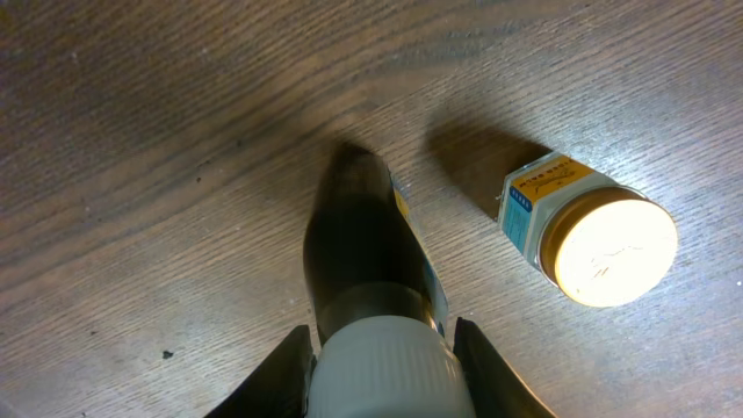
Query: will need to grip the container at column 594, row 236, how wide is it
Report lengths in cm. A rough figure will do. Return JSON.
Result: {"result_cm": 4}
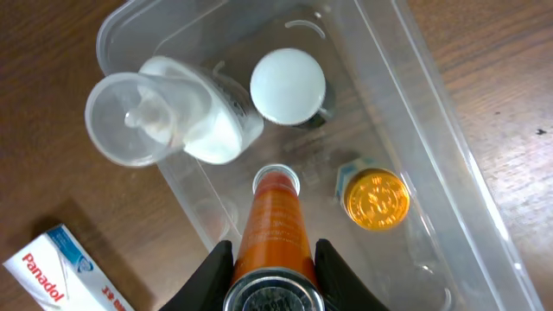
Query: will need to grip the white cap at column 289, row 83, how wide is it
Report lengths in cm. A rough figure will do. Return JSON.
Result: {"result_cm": 3}
